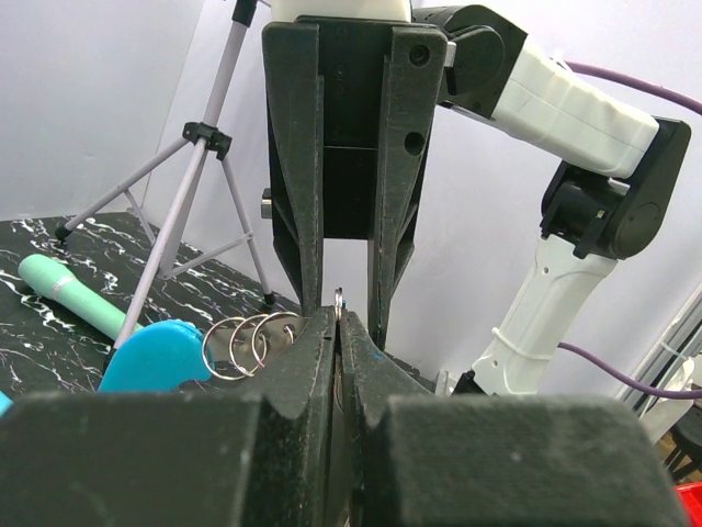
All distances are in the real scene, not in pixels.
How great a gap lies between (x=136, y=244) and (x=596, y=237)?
2.435ft

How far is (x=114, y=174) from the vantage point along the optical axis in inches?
33.96

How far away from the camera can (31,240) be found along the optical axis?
0.659 meters

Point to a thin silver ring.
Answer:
(339, 296)

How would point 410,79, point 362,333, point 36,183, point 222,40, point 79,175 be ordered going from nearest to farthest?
1. point 362,333
2. point 410,79
3. point 36,183
4. point 79,175
5. point 222,40

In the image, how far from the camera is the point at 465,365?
0.825 metres

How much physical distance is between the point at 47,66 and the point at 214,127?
30.5 centimetres

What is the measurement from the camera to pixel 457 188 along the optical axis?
75.6cm

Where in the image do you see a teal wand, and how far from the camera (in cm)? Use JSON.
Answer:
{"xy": [71, 294], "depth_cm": 53.0}

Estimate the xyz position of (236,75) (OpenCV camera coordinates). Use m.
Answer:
(-0.208, -0.374, 0.834)

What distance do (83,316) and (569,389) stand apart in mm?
797

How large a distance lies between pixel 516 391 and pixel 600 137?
278 mm

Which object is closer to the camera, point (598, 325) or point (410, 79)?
point (410, 79)

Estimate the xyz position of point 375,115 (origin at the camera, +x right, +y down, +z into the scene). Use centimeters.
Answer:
(1.4, -6.5, 18.5)

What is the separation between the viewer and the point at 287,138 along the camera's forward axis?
0.551ft

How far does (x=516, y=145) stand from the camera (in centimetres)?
71.6

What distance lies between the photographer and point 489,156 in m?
0.732

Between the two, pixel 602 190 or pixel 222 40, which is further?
pixel 222 40

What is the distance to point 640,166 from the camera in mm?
377
